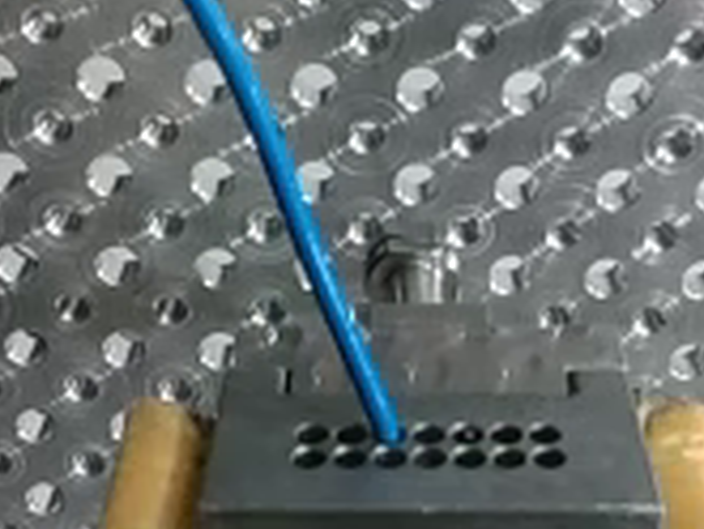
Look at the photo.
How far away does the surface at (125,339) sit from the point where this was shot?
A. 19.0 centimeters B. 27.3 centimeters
B
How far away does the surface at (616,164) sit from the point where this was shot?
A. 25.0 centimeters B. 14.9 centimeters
A
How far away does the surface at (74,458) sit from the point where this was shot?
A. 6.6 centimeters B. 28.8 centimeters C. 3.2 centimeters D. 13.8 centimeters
B
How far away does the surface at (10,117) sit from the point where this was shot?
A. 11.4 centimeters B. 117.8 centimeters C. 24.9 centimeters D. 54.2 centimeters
C
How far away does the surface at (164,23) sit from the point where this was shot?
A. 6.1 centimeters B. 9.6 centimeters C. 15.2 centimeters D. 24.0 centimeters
D
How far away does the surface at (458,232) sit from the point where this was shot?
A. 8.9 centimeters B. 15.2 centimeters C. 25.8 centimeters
C
